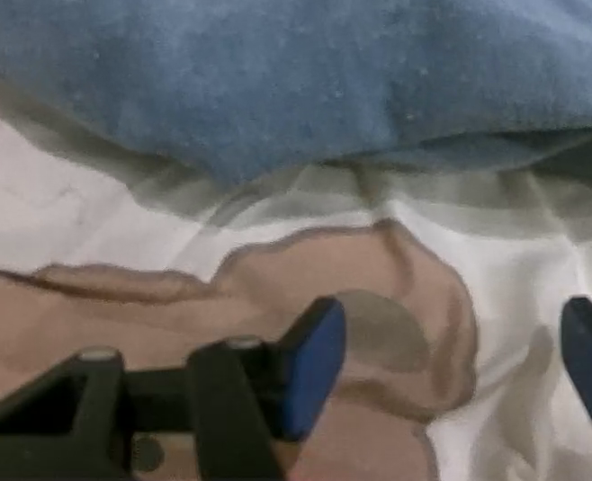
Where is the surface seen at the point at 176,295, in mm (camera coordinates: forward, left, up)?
(172, 31, -15)

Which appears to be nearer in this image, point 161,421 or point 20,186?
point 161,421

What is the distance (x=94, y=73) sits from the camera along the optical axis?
0.164 m

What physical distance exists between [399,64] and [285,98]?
0.029 meters

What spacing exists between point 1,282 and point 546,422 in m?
0.149

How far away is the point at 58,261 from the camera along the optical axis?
175 millimetres

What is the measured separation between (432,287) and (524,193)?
0.042 m

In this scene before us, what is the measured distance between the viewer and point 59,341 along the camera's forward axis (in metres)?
0.169

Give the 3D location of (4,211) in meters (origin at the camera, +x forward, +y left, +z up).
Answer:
(0.179, 0.084, 0.005)

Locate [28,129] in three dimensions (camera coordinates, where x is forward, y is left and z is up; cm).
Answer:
(18.7, 8.1, 3.0)

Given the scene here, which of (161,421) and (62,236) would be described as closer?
(161,421)

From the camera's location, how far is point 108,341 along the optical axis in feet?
0.553

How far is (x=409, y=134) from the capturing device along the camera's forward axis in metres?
0.165

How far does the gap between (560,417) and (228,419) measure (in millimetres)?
109

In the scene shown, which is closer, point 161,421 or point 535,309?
point 161,421

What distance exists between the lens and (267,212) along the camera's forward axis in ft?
0.593

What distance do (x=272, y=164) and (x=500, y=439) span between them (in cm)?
9.0

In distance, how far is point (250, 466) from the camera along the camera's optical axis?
0.240ft

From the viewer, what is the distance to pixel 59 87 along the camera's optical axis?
17.0cm

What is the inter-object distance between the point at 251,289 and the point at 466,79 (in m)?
0.076

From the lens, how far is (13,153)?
18.5cm
